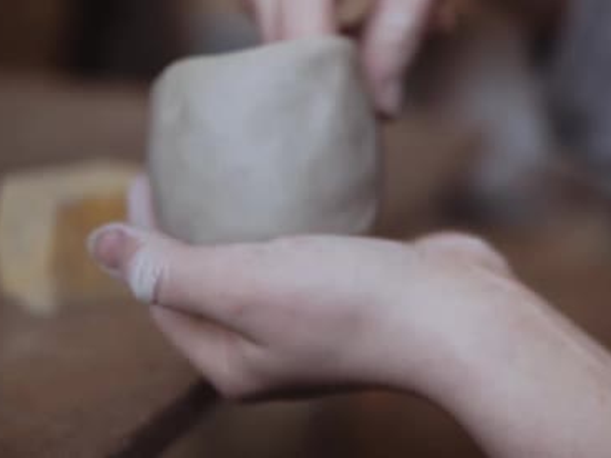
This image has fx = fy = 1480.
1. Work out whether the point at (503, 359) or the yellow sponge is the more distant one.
yellow sponge
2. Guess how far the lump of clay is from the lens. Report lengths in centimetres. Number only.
54.6
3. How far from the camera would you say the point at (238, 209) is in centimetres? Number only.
54.7
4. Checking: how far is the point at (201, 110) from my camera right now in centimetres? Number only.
54.5
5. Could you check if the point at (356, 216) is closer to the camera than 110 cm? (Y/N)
Y.
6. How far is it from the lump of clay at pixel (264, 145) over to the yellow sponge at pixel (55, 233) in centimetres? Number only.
14.3
